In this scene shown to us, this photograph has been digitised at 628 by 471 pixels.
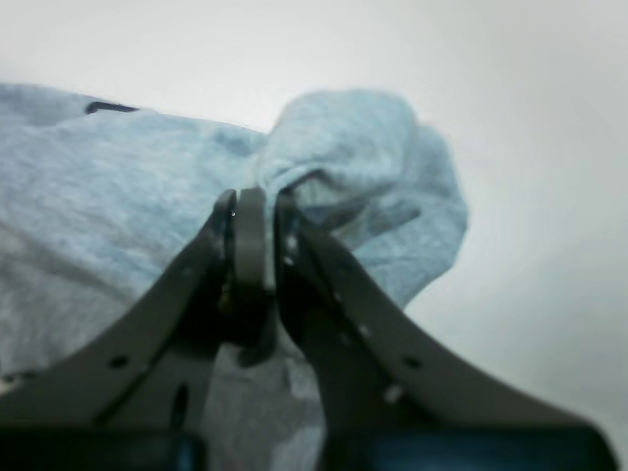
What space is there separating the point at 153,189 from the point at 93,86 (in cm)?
7.8

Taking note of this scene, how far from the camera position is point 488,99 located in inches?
9.35

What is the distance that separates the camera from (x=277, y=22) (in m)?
0.213

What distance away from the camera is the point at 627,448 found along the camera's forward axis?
262 mm

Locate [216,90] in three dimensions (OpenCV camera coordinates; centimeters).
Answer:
(-5.7, -8.5, 20.7)

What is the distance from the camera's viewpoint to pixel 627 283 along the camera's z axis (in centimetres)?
25.8

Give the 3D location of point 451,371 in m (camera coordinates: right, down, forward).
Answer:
(0.021, 0.021, 0.057)

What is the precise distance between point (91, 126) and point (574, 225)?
0.302 metres

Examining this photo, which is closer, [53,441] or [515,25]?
[53,441]

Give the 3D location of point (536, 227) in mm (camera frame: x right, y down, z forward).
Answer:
(144, -5, 244)

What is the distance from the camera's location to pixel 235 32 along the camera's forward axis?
20.8 centimetres

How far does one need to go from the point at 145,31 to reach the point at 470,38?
0.654 feet

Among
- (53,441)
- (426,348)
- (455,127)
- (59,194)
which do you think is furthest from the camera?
(455,127)

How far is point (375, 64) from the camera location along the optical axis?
0.734 ft

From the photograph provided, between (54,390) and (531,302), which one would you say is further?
(531,302)

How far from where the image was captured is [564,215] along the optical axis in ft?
0.814

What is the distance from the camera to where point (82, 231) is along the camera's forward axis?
0.164 metres

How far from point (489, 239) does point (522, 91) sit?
0.098m

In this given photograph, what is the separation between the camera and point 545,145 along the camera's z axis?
0.245m

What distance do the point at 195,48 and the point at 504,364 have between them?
0.902 feet

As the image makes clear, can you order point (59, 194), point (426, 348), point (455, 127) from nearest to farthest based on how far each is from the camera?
point (426, 348) < point (59, 194) < point (455, 127)
